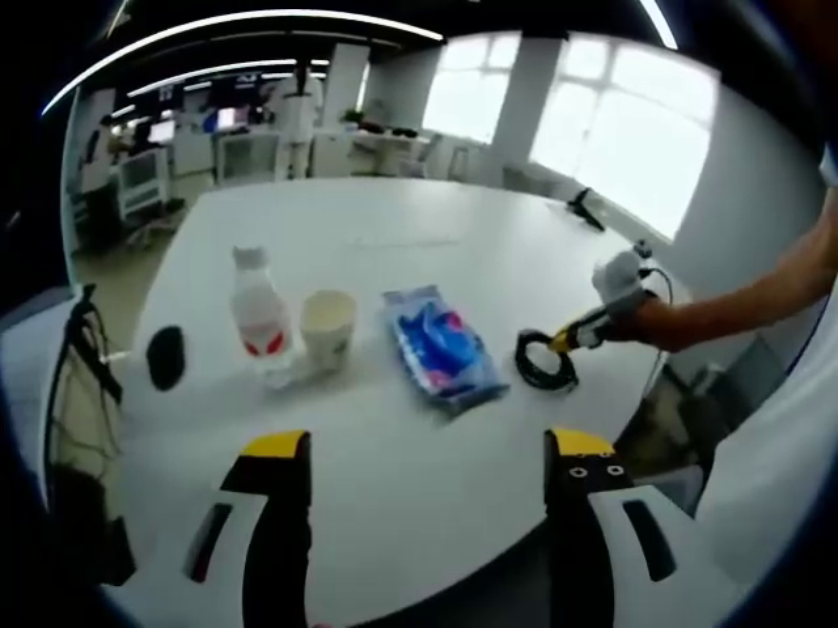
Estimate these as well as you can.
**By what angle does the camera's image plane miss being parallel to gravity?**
39 degrees.

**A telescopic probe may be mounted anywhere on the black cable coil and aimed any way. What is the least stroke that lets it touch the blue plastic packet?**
5 cm.

